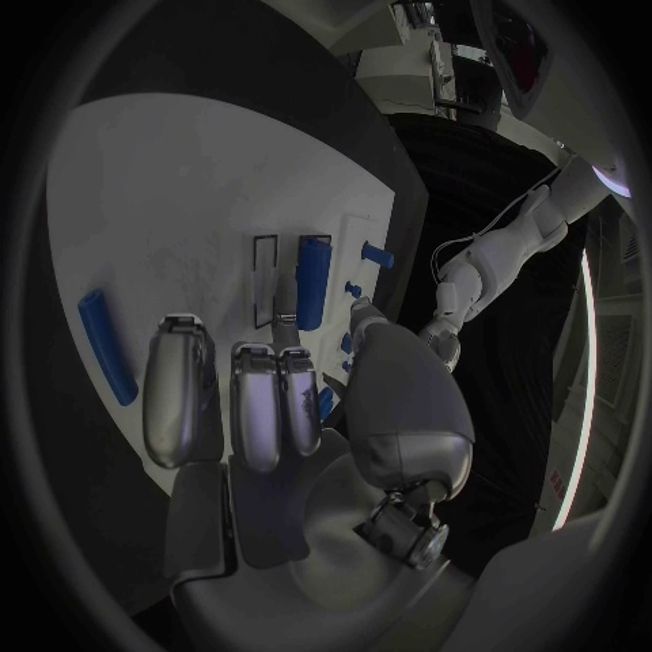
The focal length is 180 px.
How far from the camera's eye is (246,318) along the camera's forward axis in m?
0.138

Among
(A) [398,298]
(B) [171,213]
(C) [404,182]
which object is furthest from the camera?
(A) [398,298]

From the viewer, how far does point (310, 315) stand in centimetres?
15.8

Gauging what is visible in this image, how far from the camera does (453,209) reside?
101.7 centimetres

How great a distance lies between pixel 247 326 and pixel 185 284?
0.193 feet

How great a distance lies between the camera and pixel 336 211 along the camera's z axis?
7.00 inches

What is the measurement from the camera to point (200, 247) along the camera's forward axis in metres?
0.092

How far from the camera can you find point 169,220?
0.236ft

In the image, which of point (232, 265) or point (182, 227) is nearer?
point (182, 227)

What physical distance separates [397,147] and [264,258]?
299mm

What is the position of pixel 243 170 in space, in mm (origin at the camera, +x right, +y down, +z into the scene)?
(-49, -79, 95)

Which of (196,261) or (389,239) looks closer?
(196,261)

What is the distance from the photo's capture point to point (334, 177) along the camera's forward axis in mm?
160

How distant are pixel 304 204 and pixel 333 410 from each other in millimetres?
391

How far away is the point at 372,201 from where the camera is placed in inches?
9.11

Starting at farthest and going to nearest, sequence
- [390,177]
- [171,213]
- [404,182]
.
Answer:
[404,182]
[390,177]
[171,213]

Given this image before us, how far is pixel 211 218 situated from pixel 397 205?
34.1 centimetres

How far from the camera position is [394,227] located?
1.103 ft

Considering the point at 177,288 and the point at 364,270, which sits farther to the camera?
the point at 364,270

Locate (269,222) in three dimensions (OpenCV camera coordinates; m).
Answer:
(-0.038, -0.061, 0.124)

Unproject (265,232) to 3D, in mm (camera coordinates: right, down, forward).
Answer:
(-41, -54, 125)

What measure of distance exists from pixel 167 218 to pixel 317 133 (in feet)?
0.426

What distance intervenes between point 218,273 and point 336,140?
0.148 m
